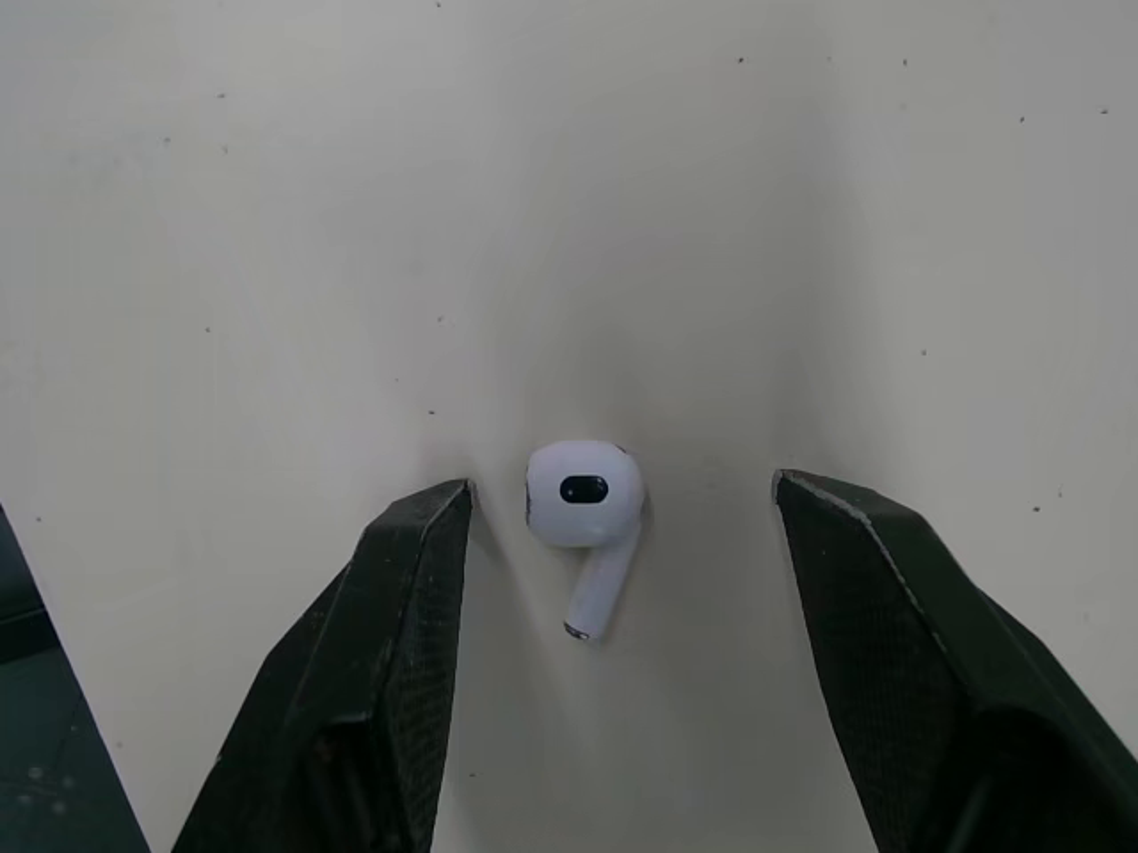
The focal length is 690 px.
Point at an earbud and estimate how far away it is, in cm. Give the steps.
Position in the image: (582, 484)
Endpoints: (585, 441), (585, 638)
Size in the image = 638 − 441 = 197 px
True size ≈ 3.1 cm
Distance = focal length × true size ÷ size in the image = 690 × 3.1 ÷ 197 = 10.9 cm
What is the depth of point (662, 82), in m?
0.101
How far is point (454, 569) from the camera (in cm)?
9.5
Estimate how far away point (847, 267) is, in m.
0.108
